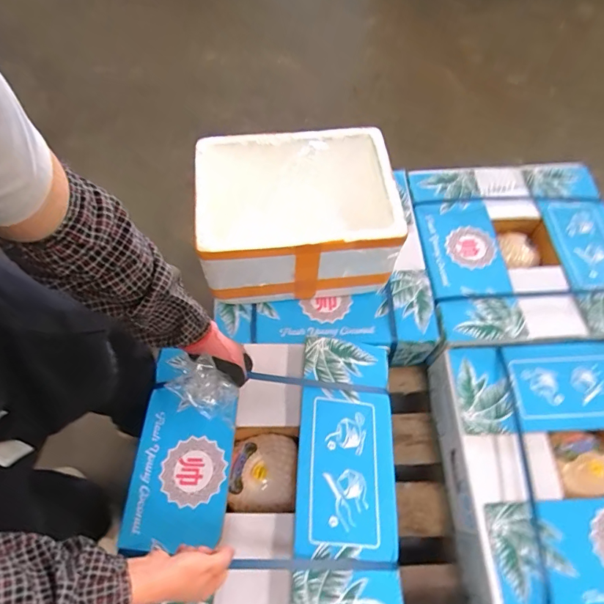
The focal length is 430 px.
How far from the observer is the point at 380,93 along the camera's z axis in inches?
57.22

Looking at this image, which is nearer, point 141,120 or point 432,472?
point 432,472

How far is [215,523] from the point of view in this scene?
63.8 cm

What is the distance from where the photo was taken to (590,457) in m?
0.756

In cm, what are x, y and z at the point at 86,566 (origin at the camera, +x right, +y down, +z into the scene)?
(-21.1, 25.9, 41.6)

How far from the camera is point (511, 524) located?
0.693 meters

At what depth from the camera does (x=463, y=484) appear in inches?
29.51

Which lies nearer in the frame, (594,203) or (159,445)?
(159,445)

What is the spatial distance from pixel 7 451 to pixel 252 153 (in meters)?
0.583

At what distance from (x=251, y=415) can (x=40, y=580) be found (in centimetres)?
36.5

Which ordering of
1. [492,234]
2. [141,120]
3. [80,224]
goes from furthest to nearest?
[141,120], [492,234], [80,224]

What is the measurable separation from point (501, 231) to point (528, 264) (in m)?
0.097

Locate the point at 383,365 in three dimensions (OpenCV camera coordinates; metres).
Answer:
(0.149, 0.116, 0.775)

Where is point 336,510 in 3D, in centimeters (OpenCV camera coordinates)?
(5.1, 31.1, 63.5)

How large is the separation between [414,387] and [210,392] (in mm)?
510

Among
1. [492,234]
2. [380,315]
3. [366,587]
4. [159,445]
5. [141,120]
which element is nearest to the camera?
[366,587]

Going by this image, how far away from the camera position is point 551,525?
27.50 inches

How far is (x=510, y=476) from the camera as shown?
0.723 meters

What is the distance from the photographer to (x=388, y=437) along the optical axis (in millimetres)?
729

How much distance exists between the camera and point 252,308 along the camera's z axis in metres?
0.837

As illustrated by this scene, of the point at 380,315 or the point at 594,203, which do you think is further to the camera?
the point at 594,203

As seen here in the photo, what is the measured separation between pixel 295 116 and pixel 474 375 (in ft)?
3.439

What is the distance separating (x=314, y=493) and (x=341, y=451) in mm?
76
